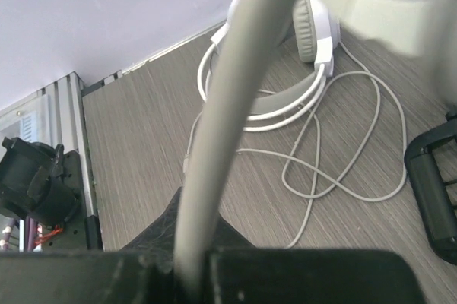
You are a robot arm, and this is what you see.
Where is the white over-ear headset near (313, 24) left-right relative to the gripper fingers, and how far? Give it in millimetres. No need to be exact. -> right by 147 millimeters
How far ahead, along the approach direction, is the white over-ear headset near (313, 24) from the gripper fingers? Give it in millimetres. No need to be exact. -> 306 millimeters
